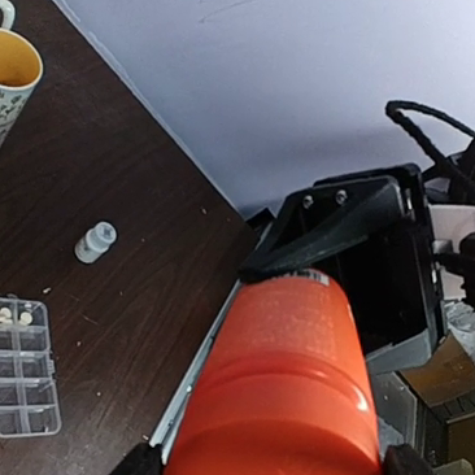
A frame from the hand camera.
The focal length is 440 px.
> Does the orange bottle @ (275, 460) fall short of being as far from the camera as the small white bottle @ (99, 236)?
Yes.
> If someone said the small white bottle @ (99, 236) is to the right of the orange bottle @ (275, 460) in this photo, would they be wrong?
Yes.
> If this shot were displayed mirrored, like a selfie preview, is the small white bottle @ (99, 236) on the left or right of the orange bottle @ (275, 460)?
Right.
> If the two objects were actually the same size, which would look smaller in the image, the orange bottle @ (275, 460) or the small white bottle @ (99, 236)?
The small white bottle.
